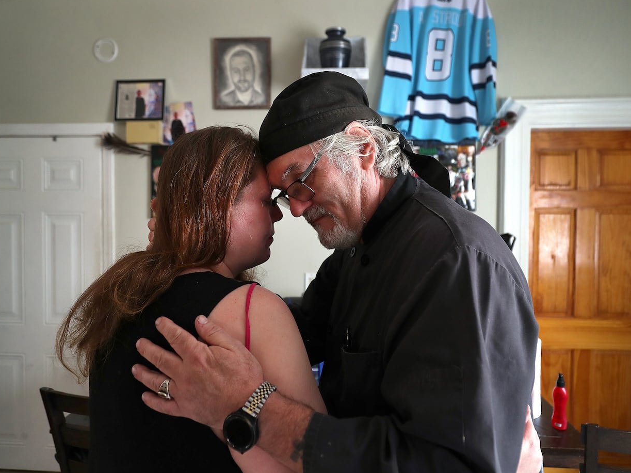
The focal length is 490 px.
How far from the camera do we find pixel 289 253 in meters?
3.36

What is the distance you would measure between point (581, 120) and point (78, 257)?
3517 mm

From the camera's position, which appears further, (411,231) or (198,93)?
(198,93)

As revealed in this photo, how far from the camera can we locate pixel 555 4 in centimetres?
316

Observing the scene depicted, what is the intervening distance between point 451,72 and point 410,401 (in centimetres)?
280

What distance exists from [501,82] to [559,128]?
48 cm

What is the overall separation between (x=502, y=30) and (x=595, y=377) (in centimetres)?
240

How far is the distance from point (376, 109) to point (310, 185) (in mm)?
2131

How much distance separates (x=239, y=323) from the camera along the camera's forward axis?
907 millimetres

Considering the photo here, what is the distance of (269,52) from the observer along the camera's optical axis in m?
3.26

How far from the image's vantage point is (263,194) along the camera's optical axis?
1175 millimetres

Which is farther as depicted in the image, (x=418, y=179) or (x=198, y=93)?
(x=198, y=93)

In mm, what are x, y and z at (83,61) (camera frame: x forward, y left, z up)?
(3401, 1623, 1222)

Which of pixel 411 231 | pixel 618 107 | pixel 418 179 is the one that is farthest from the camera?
pixel 618 107

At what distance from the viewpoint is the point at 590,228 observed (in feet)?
11.1

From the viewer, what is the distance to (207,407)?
0.86 m

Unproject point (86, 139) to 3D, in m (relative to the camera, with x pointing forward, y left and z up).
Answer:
(3.41, 1.60, 0.68)

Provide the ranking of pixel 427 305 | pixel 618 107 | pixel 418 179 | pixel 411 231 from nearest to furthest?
pixel 427 305
pixel 411 231
pixel 418 179
pixel 618 107

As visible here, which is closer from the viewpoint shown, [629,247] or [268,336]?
[268,336]

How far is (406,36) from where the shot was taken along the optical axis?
10.3 feet

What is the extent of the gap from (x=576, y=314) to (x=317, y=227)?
278 centimetres

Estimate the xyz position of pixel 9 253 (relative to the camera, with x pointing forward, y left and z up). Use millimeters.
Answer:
(3538, 2224, -124)

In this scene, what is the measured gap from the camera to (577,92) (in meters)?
3.18
